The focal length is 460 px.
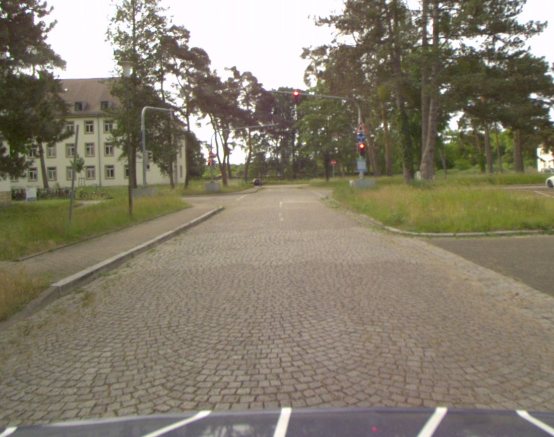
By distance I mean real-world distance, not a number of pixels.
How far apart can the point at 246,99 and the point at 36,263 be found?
64.2 meters

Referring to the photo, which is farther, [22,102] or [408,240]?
[22,102]

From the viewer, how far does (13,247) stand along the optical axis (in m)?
9.54

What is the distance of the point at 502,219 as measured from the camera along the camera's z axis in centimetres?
1219

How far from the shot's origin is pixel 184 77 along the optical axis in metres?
45.9

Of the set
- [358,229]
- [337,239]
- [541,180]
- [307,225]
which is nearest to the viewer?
[337,239]

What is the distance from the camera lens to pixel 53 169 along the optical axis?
70.9 meters

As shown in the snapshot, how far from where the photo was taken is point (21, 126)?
17208 mm

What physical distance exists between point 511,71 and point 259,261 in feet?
88.1

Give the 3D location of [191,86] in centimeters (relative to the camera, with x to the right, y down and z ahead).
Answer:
(-867, -1346, 4576)

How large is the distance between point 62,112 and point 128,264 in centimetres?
5864

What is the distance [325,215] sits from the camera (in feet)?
62.1

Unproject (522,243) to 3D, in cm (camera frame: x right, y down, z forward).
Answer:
(551, 55, 1026)

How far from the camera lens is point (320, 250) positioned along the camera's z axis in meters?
9.80

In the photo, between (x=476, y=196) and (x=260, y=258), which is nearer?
(x=260, y=258)

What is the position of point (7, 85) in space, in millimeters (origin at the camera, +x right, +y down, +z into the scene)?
(-8844, -4385, 14958)

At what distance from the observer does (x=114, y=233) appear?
43.4 feet

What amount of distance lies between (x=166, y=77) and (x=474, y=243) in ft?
129

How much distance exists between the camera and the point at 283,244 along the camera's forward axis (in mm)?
10922

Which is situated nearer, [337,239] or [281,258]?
[281,258]

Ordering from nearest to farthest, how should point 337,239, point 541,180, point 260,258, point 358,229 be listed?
point 260,258
point 337,239
point 358,229
point 541,180

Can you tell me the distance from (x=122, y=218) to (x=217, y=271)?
22.7 ft

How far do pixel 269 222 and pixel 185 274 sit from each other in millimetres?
8183
